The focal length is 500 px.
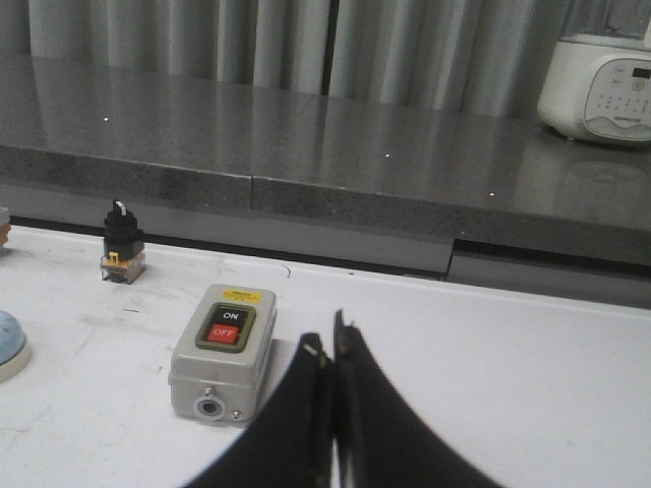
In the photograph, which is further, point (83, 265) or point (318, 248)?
point (318, 248)

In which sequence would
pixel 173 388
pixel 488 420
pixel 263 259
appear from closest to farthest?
pixel 173 388
pixel 488 420
pixel 263 259

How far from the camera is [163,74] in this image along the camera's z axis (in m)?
1.06

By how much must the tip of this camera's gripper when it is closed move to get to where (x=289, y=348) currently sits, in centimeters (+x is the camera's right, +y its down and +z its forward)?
(-3.1, 6.5, 30.4)

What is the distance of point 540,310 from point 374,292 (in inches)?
6.82

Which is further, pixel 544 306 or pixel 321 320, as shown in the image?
pixel 544 306

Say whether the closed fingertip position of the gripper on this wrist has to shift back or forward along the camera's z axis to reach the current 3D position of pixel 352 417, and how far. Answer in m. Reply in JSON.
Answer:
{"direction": "back", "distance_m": 0.038}

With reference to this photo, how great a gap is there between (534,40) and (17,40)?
1132 millimetres

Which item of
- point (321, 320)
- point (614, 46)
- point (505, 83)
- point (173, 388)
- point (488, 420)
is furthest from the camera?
point (505, 83)

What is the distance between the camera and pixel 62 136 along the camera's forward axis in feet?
1.87

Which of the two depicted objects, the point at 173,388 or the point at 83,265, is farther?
the point at 83,265

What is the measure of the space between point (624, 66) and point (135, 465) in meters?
0.86

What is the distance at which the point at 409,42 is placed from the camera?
1047 millimetres

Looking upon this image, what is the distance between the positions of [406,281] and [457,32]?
2.249 feet

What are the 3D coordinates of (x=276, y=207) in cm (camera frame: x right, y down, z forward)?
(-4.9, -2.6, 53.1)

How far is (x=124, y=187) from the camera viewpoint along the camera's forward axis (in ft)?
1.74

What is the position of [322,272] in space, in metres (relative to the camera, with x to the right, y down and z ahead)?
(0.000, 0.044, 0.544)

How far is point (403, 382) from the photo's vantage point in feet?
1.30

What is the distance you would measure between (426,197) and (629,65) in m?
0.52

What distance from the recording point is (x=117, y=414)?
334 mm

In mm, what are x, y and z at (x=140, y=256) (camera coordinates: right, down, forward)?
(-178, 24, 494)

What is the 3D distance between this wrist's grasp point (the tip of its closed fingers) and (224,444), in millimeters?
239

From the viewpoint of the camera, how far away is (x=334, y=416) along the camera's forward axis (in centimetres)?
9.9

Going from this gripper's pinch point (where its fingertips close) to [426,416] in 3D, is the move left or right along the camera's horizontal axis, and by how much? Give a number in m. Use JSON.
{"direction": "right", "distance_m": 0.073}

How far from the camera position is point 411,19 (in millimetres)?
1026

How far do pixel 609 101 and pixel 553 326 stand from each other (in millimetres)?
503

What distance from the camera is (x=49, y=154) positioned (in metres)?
0.52
